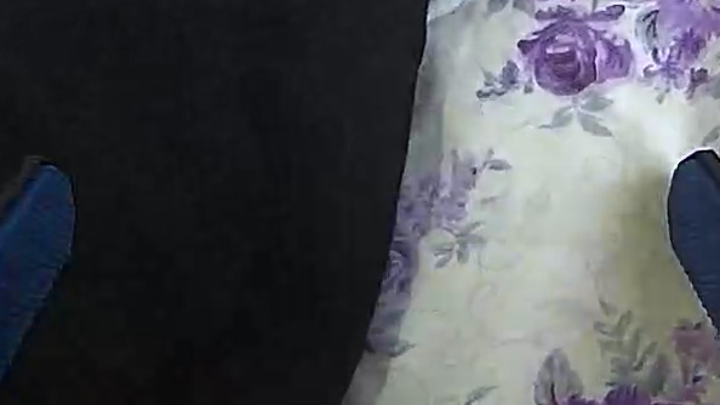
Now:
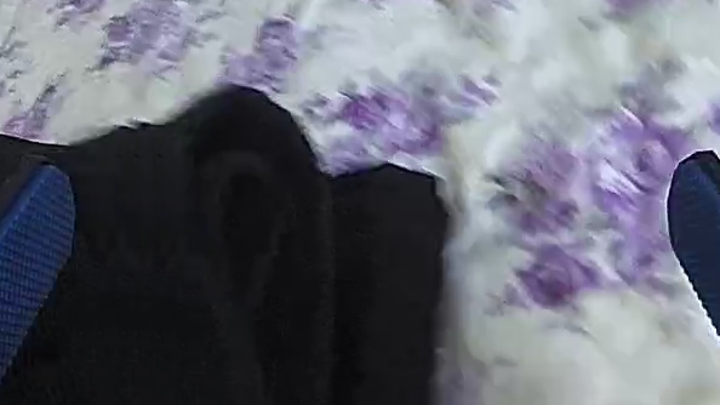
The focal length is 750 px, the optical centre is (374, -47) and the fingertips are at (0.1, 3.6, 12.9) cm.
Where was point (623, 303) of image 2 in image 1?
[658, 99]
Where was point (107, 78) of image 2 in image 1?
out of view
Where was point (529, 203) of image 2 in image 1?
out of view
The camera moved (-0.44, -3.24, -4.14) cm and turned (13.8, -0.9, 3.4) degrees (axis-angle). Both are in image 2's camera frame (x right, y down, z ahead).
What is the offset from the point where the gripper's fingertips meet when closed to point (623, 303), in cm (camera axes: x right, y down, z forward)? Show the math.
Match in image 1: (658, 99)
Lens distortion: too large to triangulate
Depth: about 15.1 cm
Right of the camera: about 5.7 cm
Down from the camera: about 8.0 cm
From the fingertips = (right, down, depth) - fingertips = (5.7, 8.0, 15.1) - (0.1, 3.6, 12.9) = (5.6, 4.4, 2.2) cm
Between the fingers? no
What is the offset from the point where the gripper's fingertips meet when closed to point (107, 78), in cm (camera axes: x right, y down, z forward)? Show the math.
Match in image 1: out of view, so can't triangulate
Depth: about 35.4 cm
Right of the camera: about -13.3 cm
Down from the camera: about 6.2 cm
From the fingertips = (right, down, depth) - fingertips = (-13.3, 6.2, 35.4) - (0.1, 3.6, 12.9) = (-13.4, 2.6, 22.5) cm
Between the fingers? no
